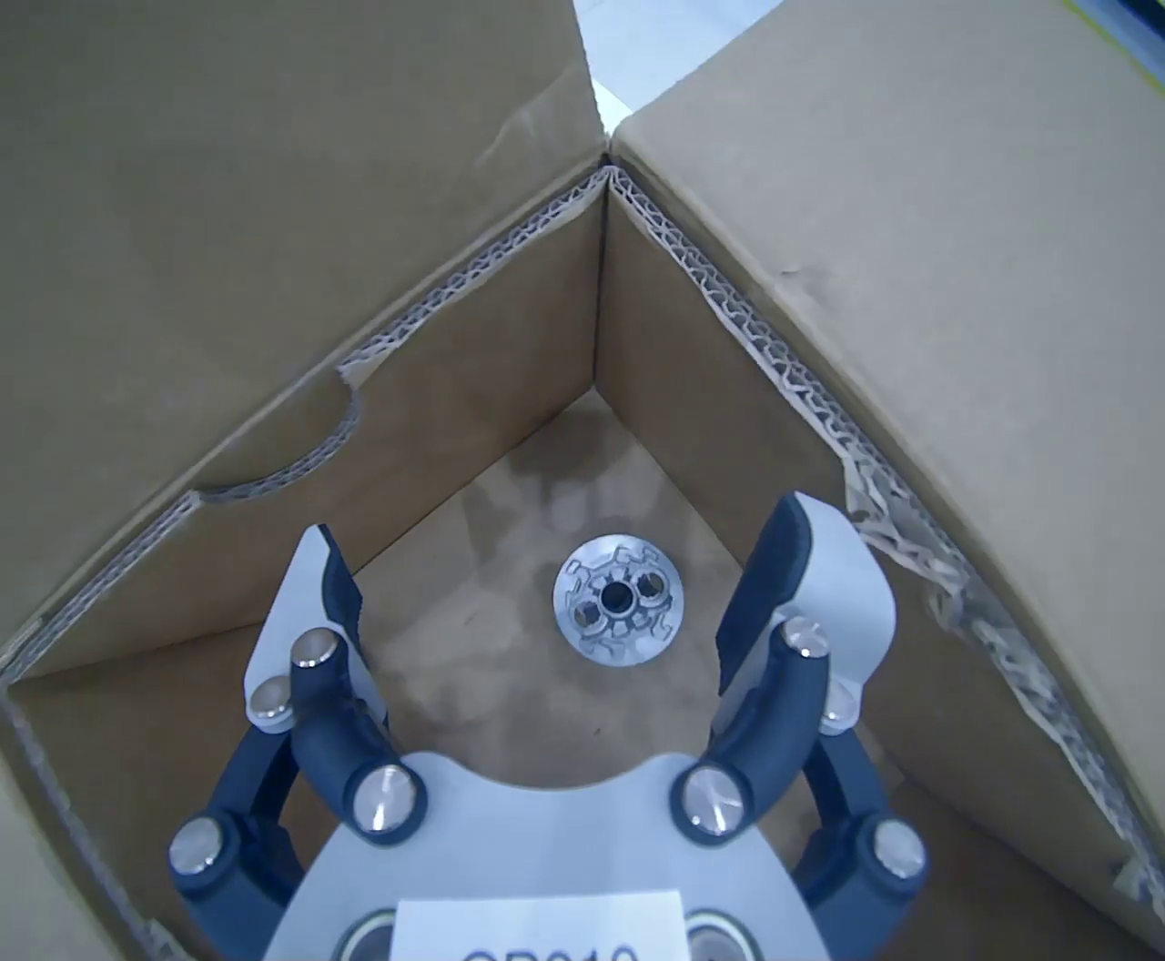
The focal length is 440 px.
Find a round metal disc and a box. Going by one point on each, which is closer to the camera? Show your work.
Round metal disc: pixel (616, 591), depth ≈ 19.8 cm
Box: pixel (346, 268), depth ≈ 9.9 cm
Comparison: 9.9 < 19.8
Answer: box
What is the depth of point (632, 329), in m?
0.165
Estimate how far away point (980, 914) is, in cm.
15.7
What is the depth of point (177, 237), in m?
0.074
